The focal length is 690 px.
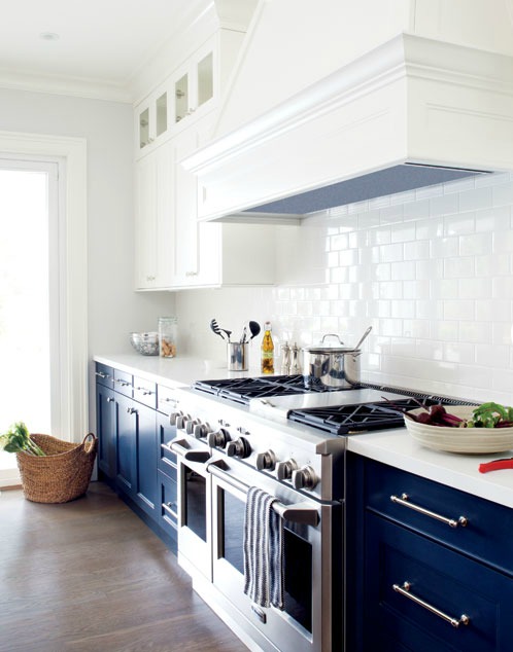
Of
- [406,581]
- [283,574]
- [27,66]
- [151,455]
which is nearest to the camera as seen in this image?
[406,581]

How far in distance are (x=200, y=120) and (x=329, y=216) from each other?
972 mm

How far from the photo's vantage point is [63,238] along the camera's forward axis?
15.8ft

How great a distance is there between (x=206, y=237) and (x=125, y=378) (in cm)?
104

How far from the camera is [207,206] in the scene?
319 centimetres

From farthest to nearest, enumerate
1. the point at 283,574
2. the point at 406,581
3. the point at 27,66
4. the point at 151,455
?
the point at 27,66 → the point at 151,455 → the point at 283,574 → the point at 406,581

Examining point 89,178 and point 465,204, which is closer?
point 465,204

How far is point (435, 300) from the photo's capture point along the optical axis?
2.59m

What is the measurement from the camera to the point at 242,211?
118 inches

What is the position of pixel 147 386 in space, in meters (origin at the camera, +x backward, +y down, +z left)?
(-3.69, 0.32, 0.58)

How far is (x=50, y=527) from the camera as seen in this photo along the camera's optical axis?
389 centimetres

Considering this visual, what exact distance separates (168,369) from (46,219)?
168 centimetres

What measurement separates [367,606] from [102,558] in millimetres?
1857

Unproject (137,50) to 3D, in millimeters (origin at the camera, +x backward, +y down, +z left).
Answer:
(-4156, -1658, 716)

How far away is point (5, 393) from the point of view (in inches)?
184

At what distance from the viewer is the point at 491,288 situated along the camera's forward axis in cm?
233

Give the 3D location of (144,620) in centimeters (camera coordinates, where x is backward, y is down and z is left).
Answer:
(-279, 119, 45)

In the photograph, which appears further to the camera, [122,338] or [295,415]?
[122,338]

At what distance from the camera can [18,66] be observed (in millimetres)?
4387

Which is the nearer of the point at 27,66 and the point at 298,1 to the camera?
the point at 298,1

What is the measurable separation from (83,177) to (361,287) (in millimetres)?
2564

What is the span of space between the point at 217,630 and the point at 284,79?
6.91 ft

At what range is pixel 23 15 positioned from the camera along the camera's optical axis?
11.9ft
